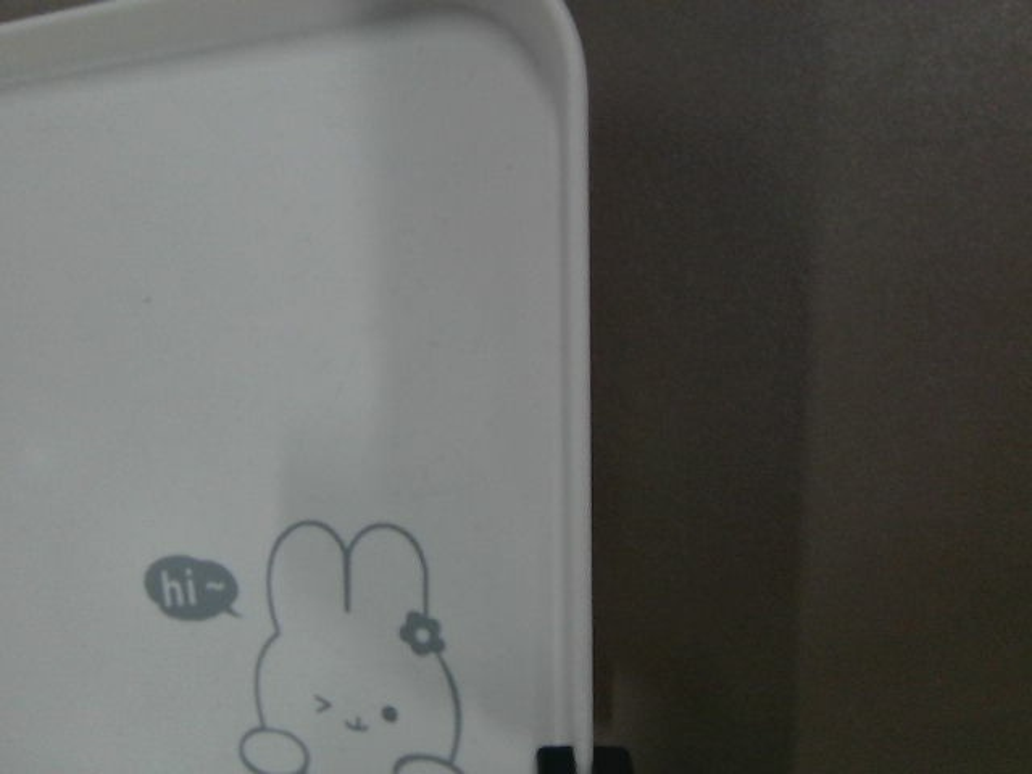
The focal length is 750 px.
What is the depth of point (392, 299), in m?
0.17
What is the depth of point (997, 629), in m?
0.15
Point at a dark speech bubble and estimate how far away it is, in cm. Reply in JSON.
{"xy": [191, 589], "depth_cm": 18.8}
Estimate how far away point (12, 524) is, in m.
0.21
